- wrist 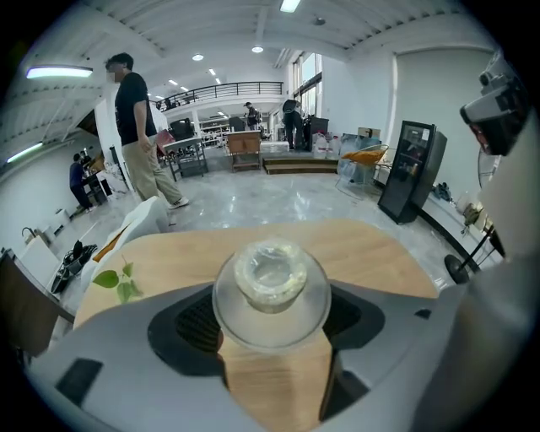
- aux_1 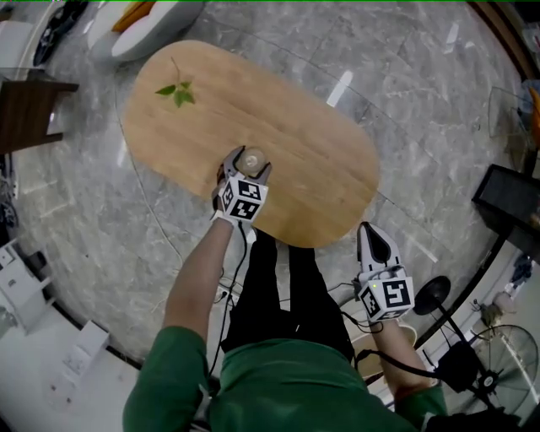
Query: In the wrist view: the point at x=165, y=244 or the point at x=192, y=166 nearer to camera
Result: the point at x=165, y=244
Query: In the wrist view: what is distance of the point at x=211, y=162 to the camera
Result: ~8.7ft
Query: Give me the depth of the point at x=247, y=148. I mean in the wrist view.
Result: ~7.5ft
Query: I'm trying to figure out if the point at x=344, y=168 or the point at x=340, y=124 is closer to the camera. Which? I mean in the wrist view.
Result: the point at x=344, y=168
